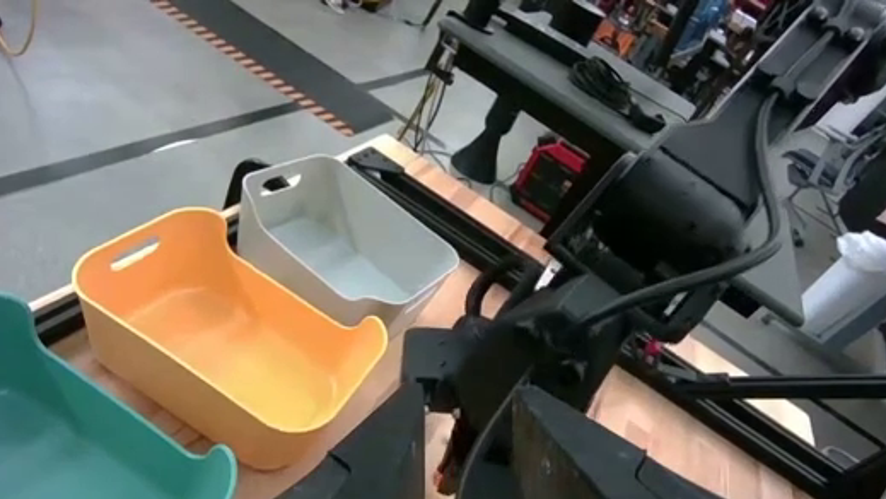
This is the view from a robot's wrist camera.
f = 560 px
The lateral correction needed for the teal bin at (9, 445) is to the left.
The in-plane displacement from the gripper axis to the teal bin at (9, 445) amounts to 27 centimetres to the left and 14 centimetres down.
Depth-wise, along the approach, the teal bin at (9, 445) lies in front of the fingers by 20 centimetres.
